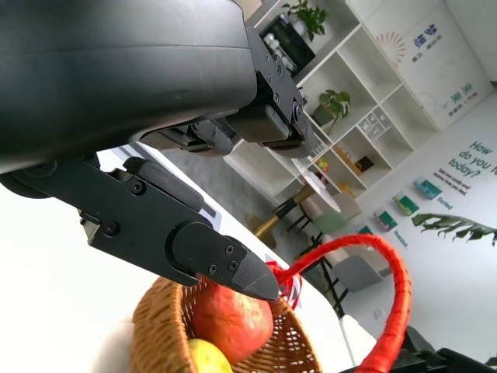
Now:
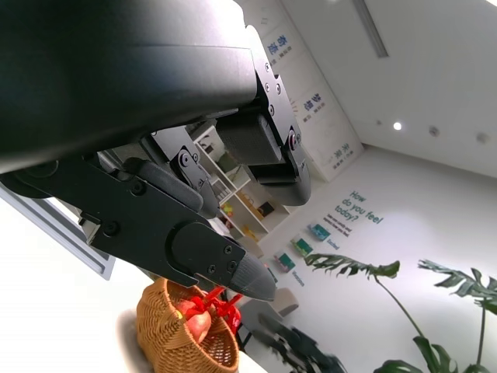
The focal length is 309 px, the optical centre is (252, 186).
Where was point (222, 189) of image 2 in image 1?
[317, 144]
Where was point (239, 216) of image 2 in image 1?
[335, 171]
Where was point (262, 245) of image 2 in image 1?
[359, 201]
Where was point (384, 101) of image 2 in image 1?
out of view
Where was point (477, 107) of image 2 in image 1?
out of view
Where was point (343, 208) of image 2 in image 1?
[460, 162]
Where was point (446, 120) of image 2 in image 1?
out of view
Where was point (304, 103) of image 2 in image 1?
[415, 39]
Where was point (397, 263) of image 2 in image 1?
out of view
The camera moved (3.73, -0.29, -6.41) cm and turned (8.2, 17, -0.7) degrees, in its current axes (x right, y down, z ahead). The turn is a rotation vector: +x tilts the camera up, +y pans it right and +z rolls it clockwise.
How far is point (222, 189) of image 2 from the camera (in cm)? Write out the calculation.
Same point in image 1: (317, 144)
Lens distortion: small
Without the rotation = (317, 144) rotated by (-8.2, -17, 0.7) degrees = (224, 189)
Disparity in x = 224 - 222 = 2 px, too small to triangulate
Depth: about 404.5 cm
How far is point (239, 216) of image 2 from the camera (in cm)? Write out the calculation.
Same point in image 1: (335, 171)
Lens distortion: small
Without the rotation = (335, 171) rotated by (-8.2, -17, 0.7) degrees = (241, 216)
Disparity in x = 241 - 239 = 2 px, too small to triangulate
Depth: about 418.8 cm
